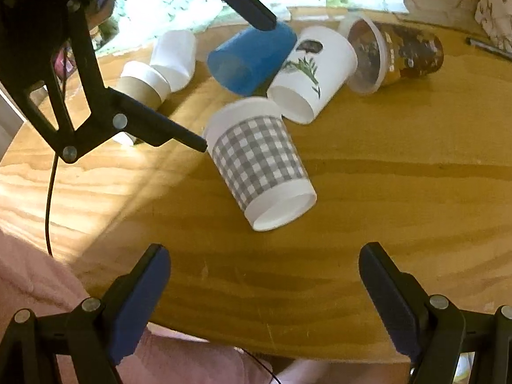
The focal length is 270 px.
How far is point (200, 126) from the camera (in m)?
0.296
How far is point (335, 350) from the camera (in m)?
0.157
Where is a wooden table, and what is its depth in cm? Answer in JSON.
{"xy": [416, 178], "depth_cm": 21.7}
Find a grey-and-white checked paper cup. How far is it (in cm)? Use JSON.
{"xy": [261, 165], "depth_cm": 18.4}
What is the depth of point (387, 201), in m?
0.212
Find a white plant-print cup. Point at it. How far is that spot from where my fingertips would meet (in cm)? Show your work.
Where the fingertips would meet: at (268, 247), depth ≈ 12.9 cm
White plant-print cup: at (310, 76), depth ≈ 23.3 cm
Forward = object depth − fingertip depth = 23.3 − 12.9 = 10.4 cm
Right of the fingertips ≈ 3.9 cm
Down from the fingertips ≈ -12.2 cm
Straight-line distance = √(forward² + right² + down²) = √(10.4² + 3.9² + (-12.2)²) = 16.5 cm
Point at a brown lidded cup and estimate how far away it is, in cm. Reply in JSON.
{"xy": [390, 54], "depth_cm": 22.3}
